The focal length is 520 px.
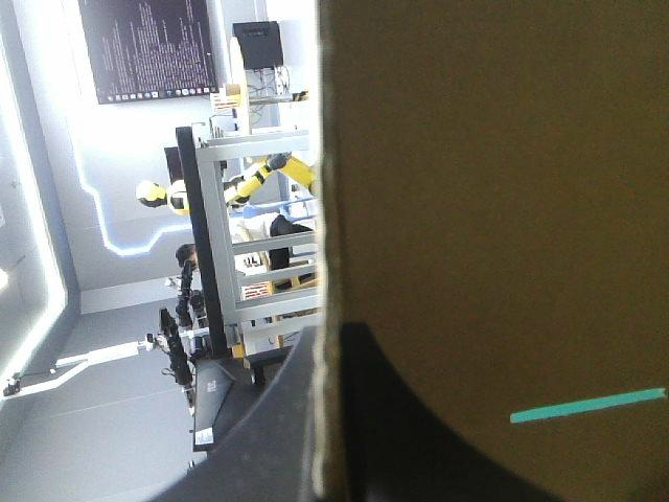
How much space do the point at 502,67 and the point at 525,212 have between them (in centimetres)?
3.8

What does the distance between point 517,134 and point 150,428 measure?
3.539 m

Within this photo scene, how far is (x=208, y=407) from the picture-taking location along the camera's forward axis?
1.288 meters

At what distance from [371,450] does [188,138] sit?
1418 mm

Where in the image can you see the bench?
[585, 406]

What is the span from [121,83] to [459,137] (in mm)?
4555

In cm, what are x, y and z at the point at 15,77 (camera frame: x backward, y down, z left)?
(-396.8, -112.2, 239.3)

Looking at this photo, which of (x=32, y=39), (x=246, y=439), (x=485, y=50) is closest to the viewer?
(x=246, y=439)

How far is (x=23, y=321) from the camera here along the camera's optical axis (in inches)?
155.69

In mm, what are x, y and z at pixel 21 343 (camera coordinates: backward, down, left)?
(-3912, 886, 2312)

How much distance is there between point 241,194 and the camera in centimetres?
269.0

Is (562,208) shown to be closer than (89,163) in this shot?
Yes

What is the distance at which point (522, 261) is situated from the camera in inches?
5.46

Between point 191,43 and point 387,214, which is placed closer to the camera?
point 387,214

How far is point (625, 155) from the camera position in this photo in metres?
0.138

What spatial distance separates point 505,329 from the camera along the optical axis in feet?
0.461

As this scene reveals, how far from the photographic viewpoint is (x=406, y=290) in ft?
0.453

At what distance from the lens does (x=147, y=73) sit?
4.216m
